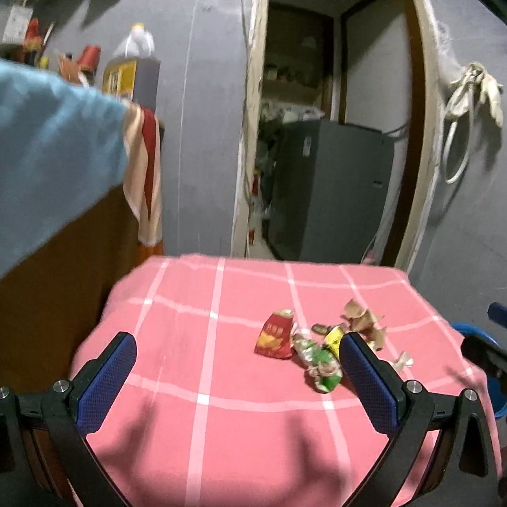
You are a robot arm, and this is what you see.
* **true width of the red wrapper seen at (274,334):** 29 mm.
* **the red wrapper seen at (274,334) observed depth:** 216 mm.
